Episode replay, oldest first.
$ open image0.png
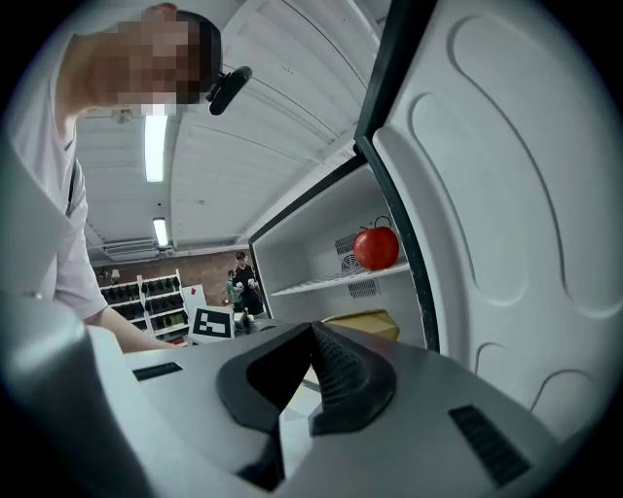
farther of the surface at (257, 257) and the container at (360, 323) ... the surface at (257, 257)
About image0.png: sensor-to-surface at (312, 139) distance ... 1898 millimetres
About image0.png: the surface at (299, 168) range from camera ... 2488 millimetres
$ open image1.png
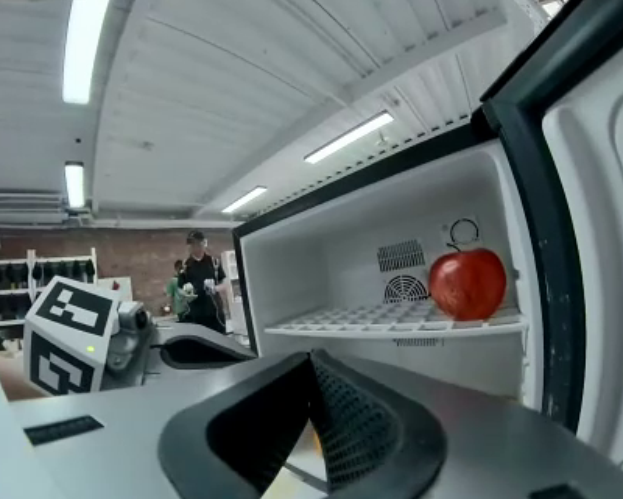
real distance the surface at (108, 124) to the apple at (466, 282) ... 2566 millimetres
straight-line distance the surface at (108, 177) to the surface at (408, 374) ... 3967 millimetres
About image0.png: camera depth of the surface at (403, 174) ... 98 millimetres
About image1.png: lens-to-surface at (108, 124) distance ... 1504 millimetres
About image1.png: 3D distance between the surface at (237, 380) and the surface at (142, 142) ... 3104 millimetres
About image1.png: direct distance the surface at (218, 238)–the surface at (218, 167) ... 1697 millimetres
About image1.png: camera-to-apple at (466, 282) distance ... 197 millimetres
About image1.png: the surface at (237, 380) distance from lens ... 81 millimetres
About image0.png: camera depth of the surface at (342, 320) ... 225 millimetres
